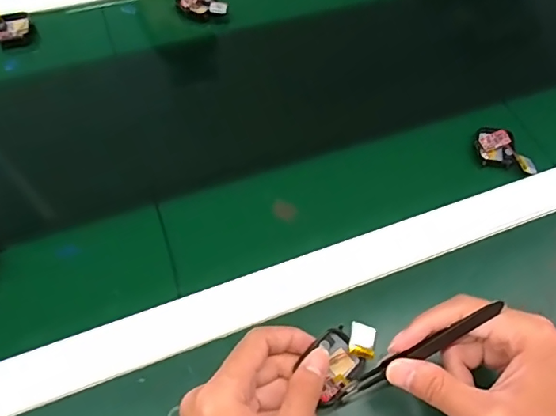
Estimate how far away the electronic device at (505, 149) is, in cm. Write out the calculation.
Endpoints: (475, 152), (535, 165)
Physical size: about 5.9 cm
Size in pixels = sqrt((535 - 475)^2 + (165 - 152)^2) = 61 px
Focal length: about 490 px
Depth = focal length * physical size / size in pixels = 490 * 5.9 / 61 = 47.4 cm
